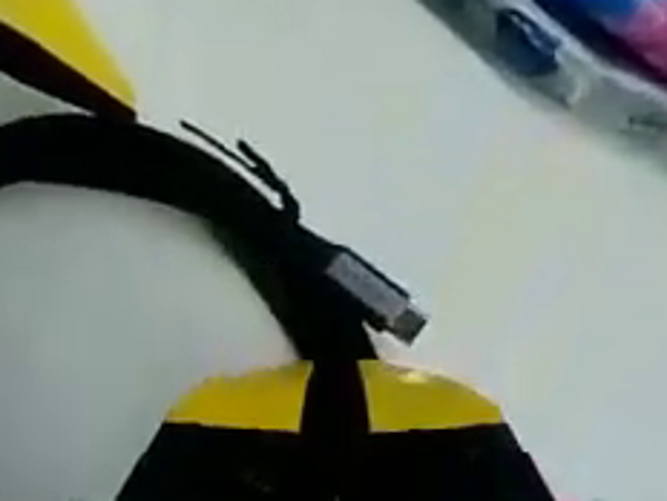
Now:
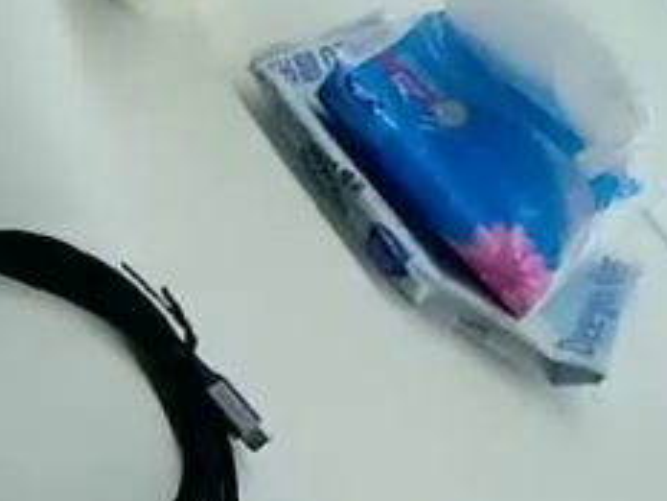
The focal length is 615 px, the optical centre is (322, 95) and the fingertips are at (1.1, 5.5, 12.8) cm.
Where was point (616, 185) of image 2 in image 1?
out of view
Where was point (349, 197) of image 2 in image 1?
out of view
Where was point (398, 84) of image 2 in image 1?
out of view
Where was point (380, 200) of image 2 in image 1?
out of view
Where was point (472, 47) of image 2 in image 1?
out of view
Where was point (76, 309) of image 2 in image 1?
[129, 200]
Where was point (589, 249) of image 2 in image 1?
out of view
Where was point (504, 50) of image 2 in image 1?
out of view
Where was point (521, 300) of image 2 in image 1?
out of view
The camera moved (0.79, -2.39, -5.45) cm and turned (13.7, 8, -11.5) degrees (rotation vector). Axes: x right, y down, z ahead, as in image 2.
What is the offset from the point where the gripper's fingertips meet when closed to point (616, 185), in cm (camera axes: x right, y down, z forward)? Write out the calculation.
Same point in image 1: out of view, so can't triangulate
Depth ≈ 23.2 cm
Right of the camera ≈ 12.2 cm
Down from the camera ≈ 3.7 cm
Offset = (right, down, depth) − fingertips = (12.2, 3.7, 23.2) − (1.1, 5.5, 12.8) = (11.1, -1.8, 10.4) cm
Would the fingertips close on that exact spot? no
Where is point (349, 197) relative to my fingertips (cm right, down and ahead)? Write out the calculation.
Same point in image 1: out of view, so can't triangulate
Depth ≈ 25.7 cm
Right of the camera = (x − centre x) × depth / focal length = (349 − 322) × 25.7 / 615 = 1.1 cm
Down from the camera = (y − centre y) × depth / focal length = (197 − 95) × 25.7 / 615 = 4.3 cm
Offset = (right, down, depth) − fingertips = (1.1, 4.3, 25.7) − (1.1, 5.5, 12.8) = (0.0, -1.2, 12.9) cm
Would the fingertips close on that exact spot? no
